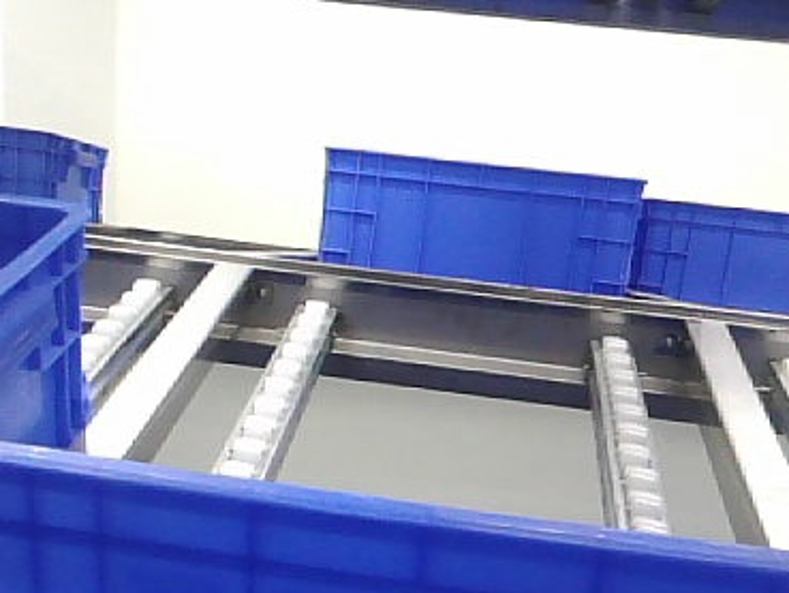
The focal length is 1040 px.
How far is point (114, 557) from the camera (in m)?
0.43
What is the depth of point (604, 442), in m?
0.84
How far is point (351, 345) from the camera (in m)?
1.02
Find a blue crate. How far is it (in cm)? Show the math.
Location: (522, 227)
Edge pixels: (326, 206), (633, 238)
Size in pixels = √((633 − 326)² + (238 − 206)²) = 309 px
True size ≈ 37.7 cm
Distance = focal length × true size ÷ size in pixels = 1040 × 37.7 ÷ 309 = 126.9 cm
